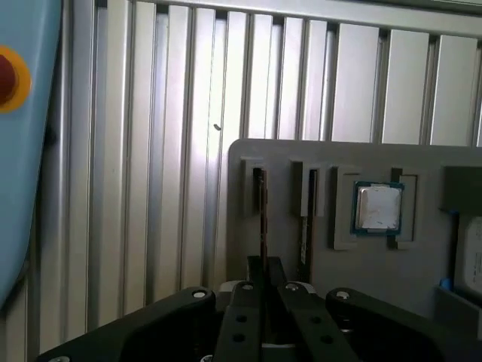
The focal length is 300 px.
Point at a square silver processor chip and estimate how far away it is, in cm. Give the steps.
Position in the image: (379, 200)
Edges: (376, 232), (380, 183)
Size in the image = √((380 - 376)² + (232 - 183)²) = 49 px
Physical size ≈ 3.4 cm
Distance from the camera = focal length · physical size / size in the image = 300 · 3.4 / 49 = 20.8 cm
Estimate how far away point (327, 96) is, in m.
0.215
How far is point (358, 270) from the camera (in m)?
0.219
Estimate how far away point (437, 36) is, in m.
0.221
